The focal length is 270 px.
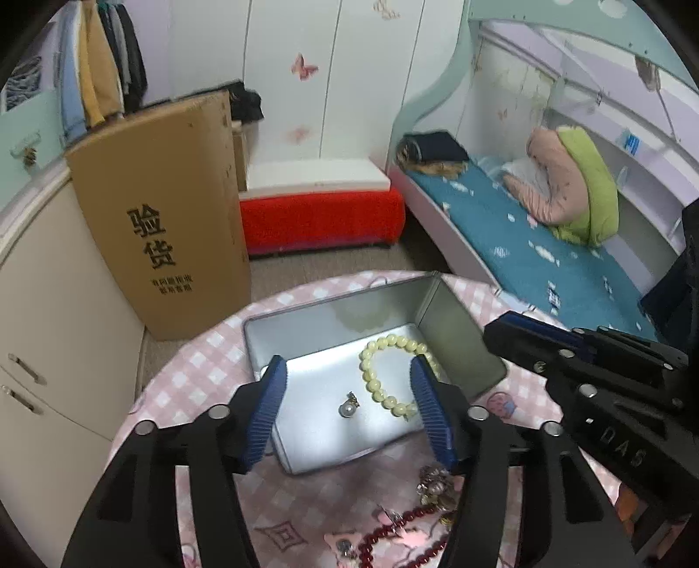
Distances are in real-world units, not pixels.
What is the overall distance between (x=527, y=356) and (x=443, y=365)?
0.386ft

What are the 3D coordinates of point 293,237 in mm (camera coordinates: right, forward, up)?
(-262, 1197, 251)

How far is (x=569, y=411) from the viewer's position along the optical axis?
6.3 cm

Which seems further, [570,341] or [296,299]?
[296,299]

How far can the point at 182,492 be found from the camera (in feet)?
0.406

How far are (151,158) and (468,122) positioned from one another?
160.9 cm

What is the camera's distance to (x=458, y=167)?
1.226 metres

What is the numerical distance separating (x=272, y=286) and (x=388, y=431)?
109.3 centimetres

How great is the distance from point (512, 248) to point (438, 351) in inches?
35.01

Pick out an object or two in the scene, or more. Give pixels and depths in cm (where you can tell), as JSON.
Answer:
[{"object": "pearl earring", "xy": [348, 407], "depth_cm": 18.6}, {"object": "pale bead bracelet", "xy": [393, 372]}, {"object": "metal tin", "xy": [459, 337], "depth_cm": 18.7}]

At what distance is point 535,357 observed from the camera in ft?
0.312

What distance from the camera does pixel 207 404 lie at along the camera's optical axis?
0.175 metres

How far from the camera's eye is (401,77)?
1.033 metres

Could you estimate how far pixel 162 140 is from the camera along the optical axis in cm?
42.5

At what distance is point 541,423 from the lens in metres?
0.184

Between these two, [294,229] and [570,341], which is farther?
[294,229]

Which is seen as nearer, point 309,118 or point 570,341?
point 570,341

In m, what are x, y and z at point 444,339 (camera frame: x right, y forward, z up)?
(0.074, 0.205, -0.037)
